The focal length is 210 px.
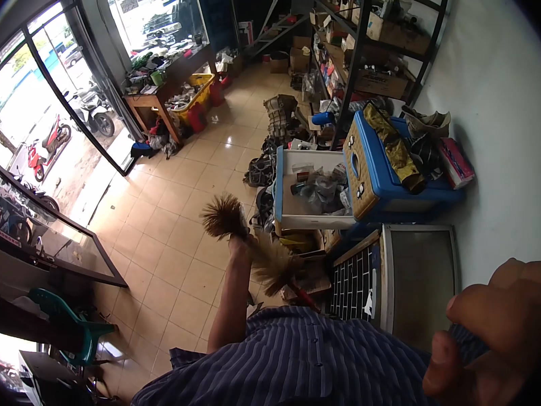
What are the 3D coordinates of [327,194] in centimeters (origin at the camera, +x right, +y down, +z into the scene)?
(27.2, -3.9, 97.1)

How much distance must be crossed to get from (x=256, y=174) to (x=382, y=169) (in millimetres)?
1396

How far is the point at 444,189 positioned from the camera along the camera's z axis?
586 mm

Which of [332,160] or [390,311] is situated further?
[332,160]

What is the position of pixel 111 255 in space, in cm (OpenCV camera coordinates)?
(-172.2, 57.6, 171.4)

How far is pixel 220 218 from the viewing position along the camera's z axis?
0.588m

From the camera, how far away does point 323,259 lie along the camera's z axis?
1.390 m

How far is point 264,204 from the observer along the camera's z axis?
1.648 meters

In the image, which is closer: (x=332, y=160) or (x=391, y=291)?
(x=391, y=291)

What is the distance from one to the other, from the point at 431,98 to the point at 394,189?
693 millimetres

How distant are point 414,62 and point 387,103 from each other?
388 mm

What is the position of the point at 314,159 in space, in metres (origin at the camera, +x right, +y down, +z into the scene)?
(0.232, -0.230, 1.072)

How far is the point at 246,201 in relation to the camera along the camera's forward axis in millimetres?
1900

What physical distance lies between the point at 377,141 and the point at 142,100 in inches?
82.39

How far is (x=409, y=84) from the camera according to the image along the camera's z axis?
80.5 cm

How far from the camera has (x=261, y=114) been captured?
2.409 metres

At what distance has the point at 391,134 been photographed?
24.51 inches

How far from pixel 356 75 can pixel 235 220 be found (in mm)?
925

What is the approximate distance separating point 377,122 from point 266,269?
2.116ft

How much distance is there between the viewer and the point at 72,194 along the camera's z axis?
8.659 ft
